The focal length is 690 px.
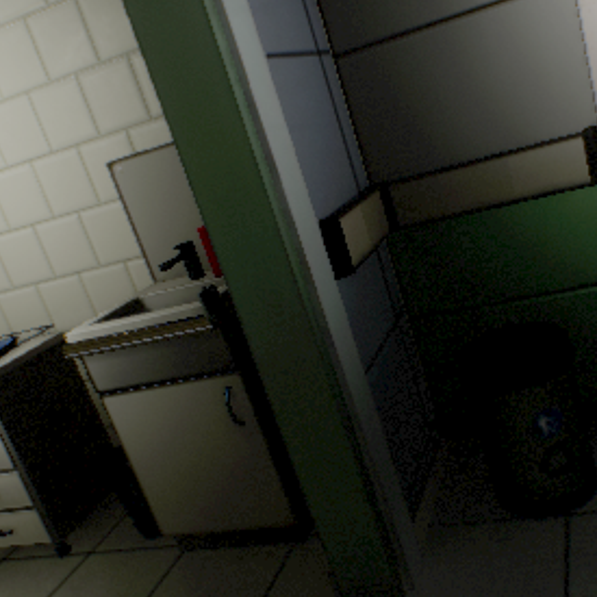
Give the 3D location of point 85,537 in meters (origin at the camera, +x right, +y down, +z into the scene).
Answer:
(-0.94, 1.08, 3.20)

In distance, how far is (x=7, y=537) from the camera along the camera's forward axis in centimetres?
314

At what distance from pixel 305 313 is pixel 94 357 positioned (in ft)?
3.37

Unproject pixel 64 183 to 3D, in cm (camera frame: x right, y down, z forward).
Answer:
(-96, -47, 306)

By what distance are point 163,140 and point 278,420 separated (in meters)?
1.35

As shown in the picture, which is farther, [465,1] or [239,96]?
[465,1]

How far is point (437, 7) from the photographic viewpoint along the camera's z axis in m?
2.30

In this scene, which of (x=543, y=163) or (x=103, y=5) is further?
(x=103, y=5)

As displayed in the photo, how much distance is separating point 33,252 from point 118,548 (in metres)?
1.34

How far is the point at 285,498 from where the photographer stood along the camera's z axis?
2469mm

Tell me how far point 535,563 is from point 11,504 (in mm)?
2183

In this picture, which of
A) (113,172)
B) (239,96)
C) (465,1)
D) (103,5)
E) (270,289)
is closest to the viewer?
(239,96)

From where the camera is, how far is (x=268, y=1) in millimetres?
2062

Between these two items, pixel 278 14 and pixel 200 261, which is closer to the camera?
pixel 278 14

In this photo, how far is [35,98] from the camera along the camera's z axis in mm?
2968

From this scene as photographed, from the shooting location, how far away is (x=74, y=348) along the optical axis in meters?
2.49

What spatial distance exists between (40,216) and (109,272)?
381 mm

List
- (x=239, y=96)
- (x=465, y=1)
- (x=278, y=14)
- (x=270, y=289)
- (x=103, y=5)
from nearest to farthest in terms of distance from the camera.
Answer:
(x=239, y=96), (x=270, y=289), (x=278, y=14), (x=465, y=1), (x=103, y=5)

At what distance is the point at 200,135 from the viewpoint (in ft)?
5.86

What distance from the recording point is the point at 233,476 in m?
2.52

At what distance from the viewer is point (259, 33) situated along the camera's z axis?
1.96m

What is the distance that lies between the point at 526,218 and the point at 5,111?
2148 millimetres

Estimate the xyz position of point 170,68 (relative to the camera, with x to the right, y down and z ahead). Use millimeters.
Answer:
(-298, -552, 1755)
